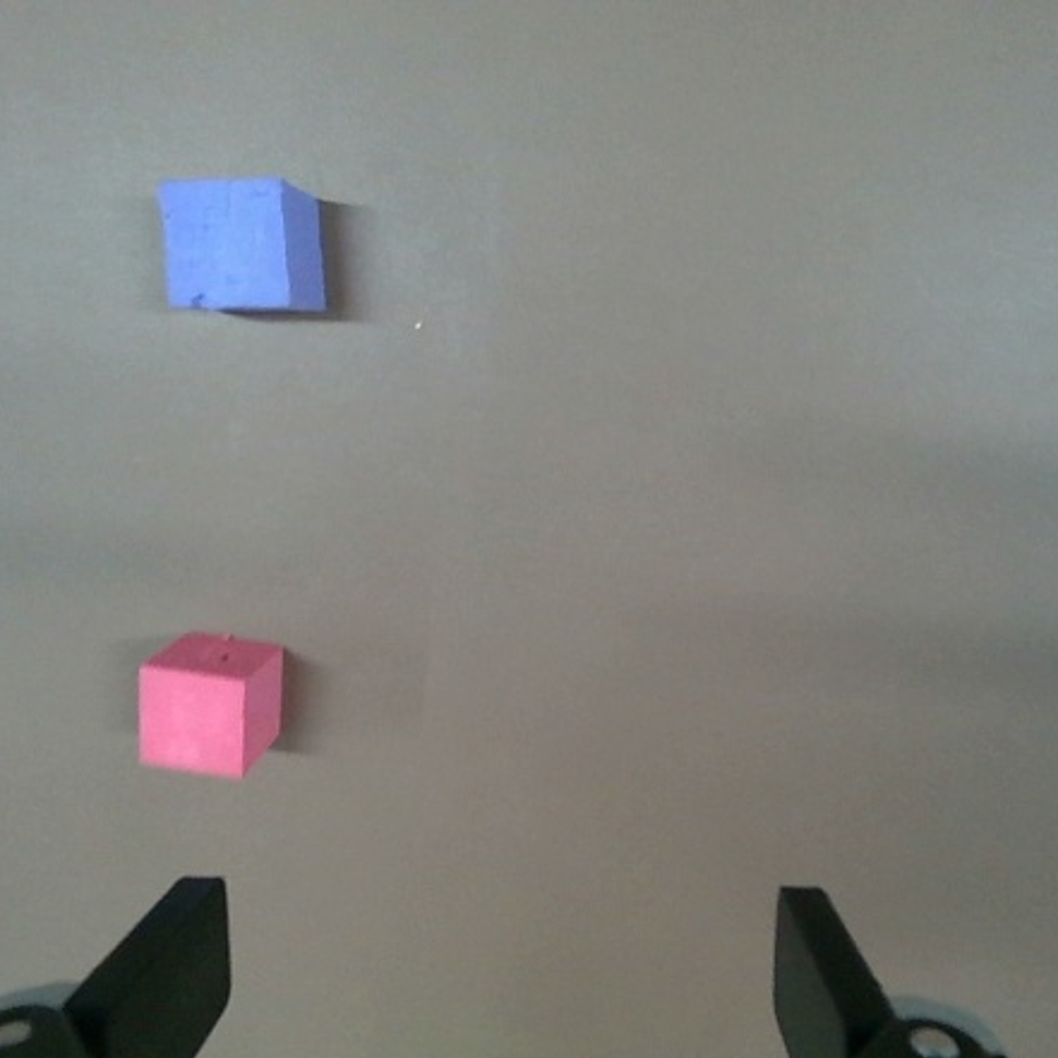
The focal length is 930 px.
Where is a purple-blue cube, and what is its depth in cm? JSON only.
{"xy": [243, 238], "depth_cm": 44.6}
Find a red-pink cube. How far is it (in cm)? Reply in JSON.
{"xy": [209, 694], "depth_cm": 50.8}
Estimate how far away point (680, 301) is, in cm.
49.7
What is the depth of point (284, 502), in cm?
53.8
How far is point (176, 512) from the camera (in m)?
0.54
